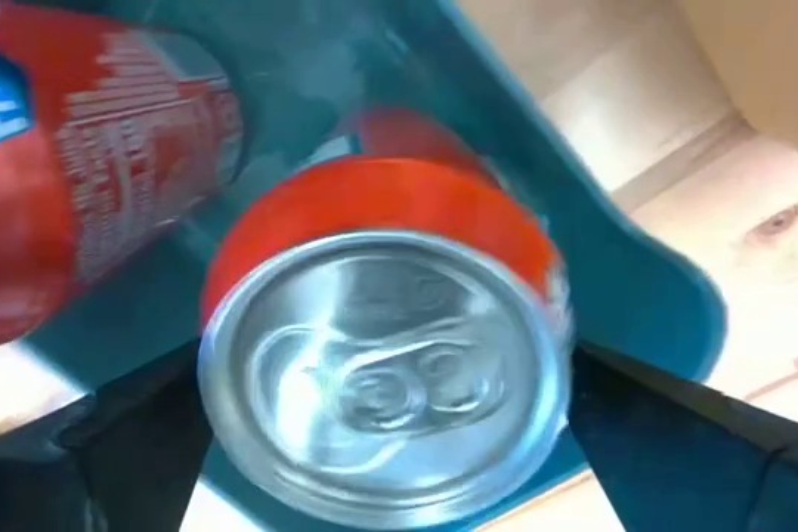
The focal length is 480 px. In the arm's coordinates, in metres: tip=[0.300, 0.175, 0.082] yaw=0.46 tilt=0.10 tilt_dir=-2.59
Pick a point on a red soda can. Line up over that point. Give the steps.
Red soda can: at (387, 368)
Going straight down, the gripper lands at: (392, 354)
Gap right in the picture ~ -0.001 m
Gap up in the picture ~ 0.015 m, ignoring height (the point only appears below the landing spot because of the viewpoint)
Picture right, in the arm's axes = (cos(yaw), sin(yaw)) = (cos(0.46), sin(0.46)) = (0.896, 0.444)
Picture up, in the arm's axes = (-sin(yaw), cos(yaw)) = (-0.444, 0.896)
Move = gap right * picture right + gap up * picture up = -0.001 * (0.896, 0.444) + 0.015 * (-0.444, 0.896) = (-0.008, 0.013) m
Goal = tip + move = (0.300, 0.175) + (-0.008, 0.013) = (0.292, 0.188) m
Distance to move = sqrt((-0.008)**2 + 0.013**2) = 0.015 m
Lined up before the move (within 0.02 m)? 0.015 < 0.02, so yes
